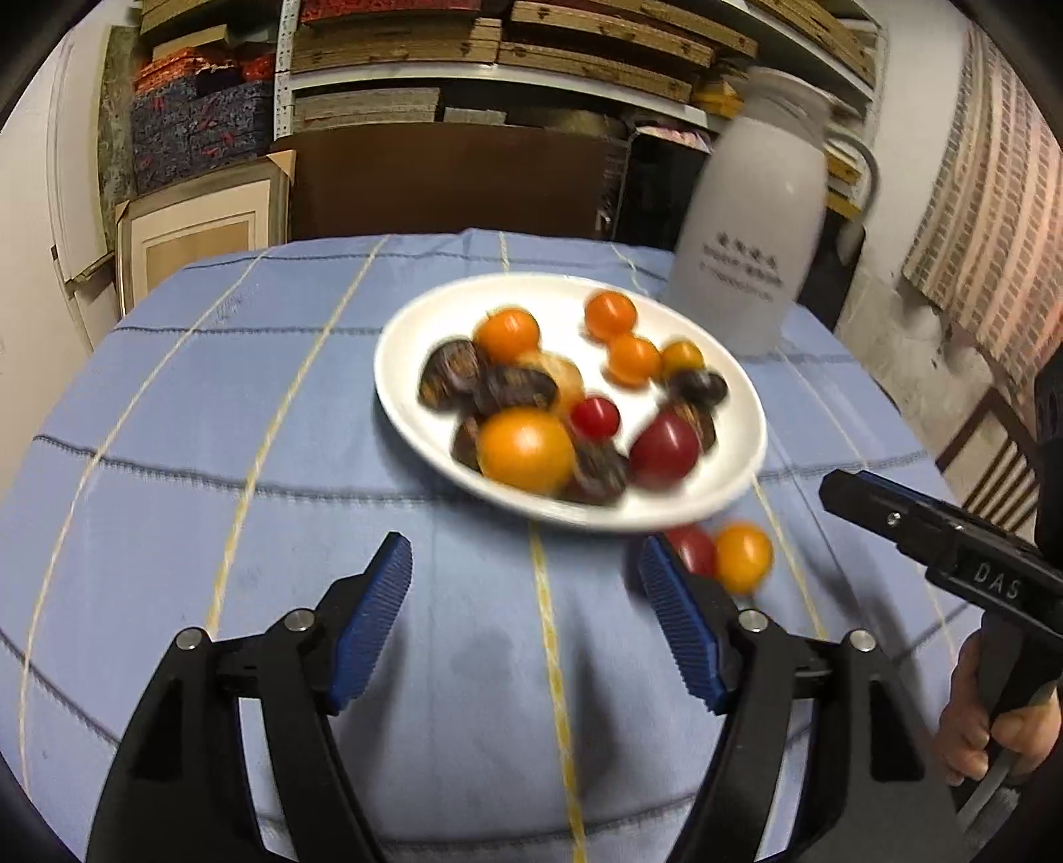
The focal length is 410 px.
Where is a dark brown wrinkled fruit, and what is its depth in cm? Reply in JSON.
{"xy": [456, 366], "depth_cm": 22.9}
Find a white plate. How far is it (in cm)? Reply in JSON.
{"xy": [448, 313], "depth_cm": 29.9}
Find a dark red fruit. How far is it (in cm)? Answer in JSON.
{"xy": [666, 451], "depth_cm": 19.6}
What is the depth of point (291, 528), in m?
0.179
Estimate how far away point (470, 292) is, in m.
0.314
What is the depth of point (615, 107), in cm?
86.7
